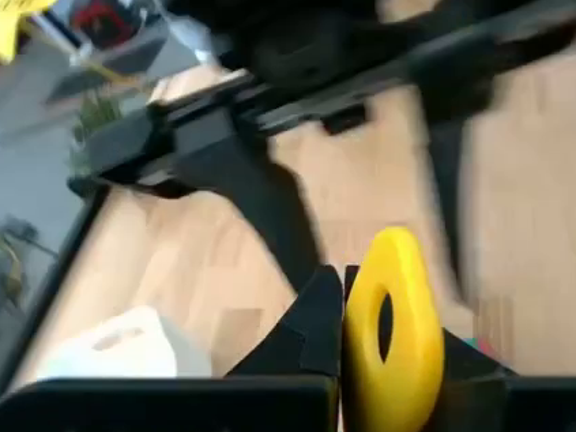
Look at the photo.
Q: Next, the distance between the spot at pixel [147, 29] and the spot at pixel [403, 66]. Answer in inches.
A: 165.3
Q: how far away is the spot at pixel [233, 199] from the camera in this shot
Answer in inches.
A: 5.9
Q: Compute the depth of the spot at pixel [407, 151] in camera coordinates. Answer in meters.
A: 0.434
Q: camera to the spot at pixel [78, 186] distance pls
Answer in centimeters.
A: 69.9
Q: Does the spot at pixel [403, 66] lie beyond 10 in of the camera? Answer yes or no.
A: no
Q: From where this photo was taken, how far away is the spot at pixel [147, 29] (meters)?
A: 3.836
